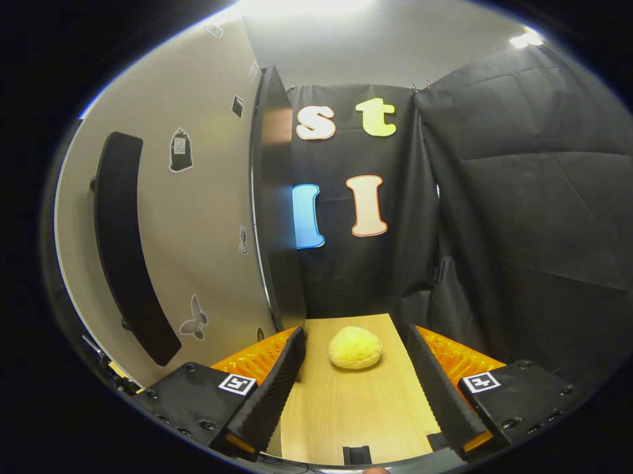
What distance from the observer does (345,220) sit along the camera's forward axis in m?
0.90

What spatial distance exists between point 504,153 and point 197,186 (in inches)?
29.16

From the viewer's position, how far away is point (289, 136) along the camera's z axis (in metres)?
0.60

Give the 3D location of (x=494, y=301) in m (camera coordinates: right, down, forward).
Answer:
(0.552, 0.236, 0.470)

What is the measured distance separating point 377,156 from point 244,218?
0.77 metres

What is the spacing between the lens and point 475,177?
1.753 ft

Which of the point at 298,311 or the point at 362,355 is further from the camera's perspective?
the point at 298,311

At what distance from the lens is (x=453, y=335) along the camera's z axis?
1.943 feet

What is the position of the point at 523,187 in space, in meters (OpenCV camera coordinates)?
(0.552, -0.166, 0.358)

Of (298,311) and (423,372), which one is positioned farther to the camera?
(298,311)

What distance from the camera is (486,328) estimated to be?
48.0 cm

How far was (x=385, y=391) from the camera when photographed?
36.8cm

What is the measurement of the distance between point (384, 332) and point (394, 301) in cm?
27.6

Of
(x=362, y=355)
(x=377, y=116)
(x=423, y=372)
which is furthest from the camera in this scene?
(x=377, y=116)

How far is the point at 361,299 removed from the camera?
0.92 meters

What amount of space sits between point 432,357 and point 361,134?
1.01 metres

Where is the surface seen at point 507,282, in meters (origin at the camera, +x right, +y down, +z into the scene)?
(0.552, 0.152, 0.424)

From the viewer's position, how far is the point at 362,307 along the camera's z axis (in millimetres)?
920

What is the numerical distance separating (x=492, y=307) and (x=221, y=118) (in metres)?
0.85

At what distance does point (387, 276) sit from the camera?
904 millimetres

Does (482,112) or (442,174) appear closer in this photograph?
(482,112)

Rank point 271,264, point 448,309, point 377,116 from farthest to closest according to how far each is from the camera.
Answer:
point 377,116 > point 448,309 > point 271,264

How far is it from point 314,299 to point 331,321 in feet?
0.53
